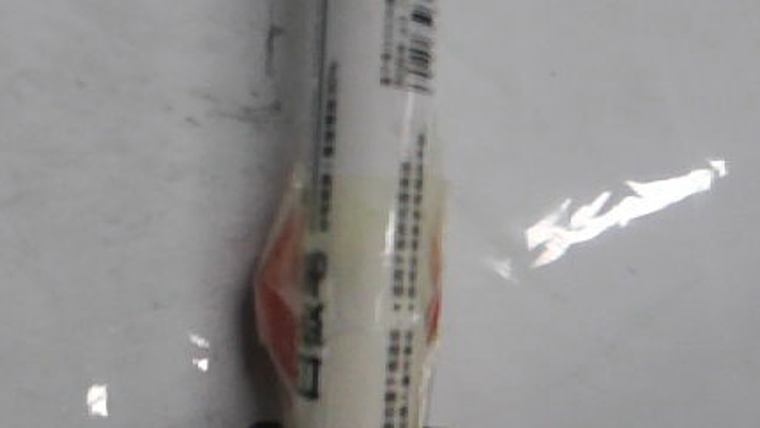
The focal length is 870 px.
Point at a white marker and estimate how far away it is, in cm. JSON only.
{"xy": [349, 271], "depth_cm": 9.5}
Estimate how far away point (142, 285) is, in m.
0.124
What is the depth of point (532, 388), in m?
0.151
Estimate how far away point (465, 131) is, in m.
0.147
